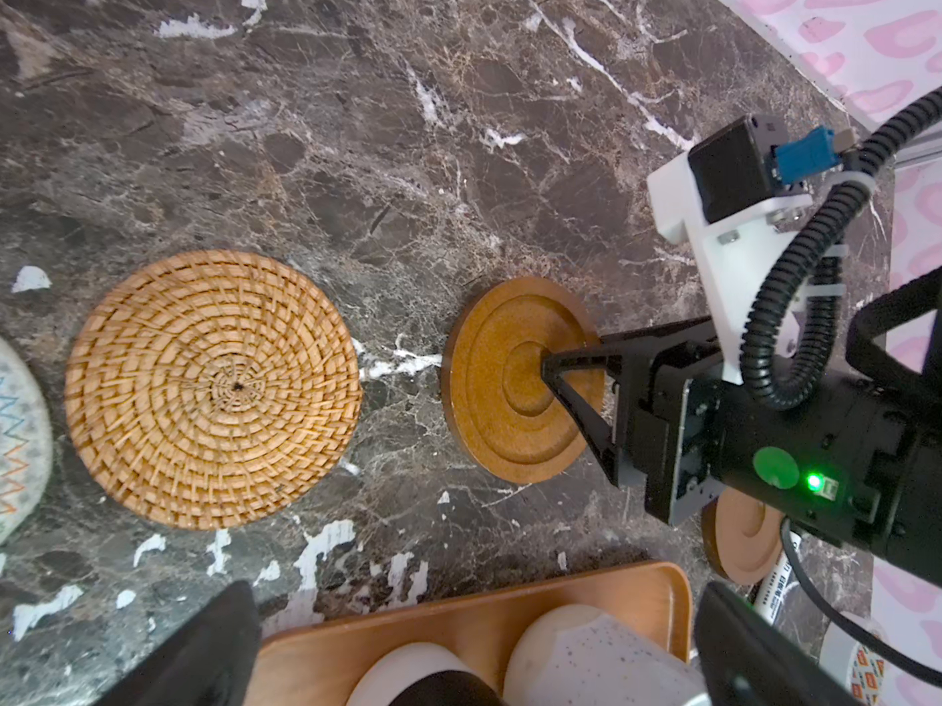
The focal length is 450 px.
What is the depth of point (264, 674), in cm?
19.2
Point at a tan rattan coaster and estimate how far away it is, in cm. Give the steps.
Location: (210, 370)
Endpoints: (177, 256), (246, 522)
Span in pixels = sqrt((246 - 177)^2 + (522 - 256)^2) = 275 px
Physical span: about 10.5 cm
Distance = focal length * physical span / span in pixels = 450 * 10.5 / 275 = 17.2 cm
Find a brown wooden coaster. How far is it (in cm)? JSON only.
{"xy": [513, 428], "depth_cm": 25.1}
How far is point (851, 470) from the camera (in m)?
0.149
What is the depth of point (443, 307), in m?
0.239
